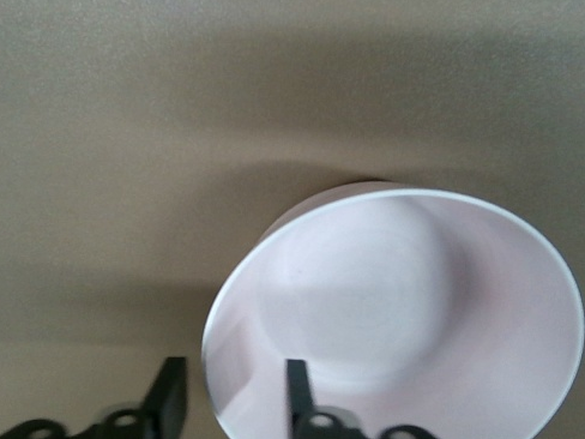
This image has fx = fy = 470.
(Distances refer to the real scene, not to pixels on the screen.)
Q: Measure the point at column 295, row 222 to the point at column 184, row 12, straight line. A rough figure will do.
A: 8 cm.
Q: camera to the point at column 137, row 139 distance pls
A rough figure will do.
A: 16 cm.
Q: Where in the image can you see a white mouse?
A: The camera can't see the white mouse from here.
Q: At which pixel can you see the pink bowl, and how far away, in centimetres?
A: column 403, row 319, 19 cm
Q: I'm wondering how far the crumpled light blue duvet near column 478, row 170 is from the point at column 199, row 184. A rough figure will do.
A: No crumpled light blue duvet in view, so I can't say.
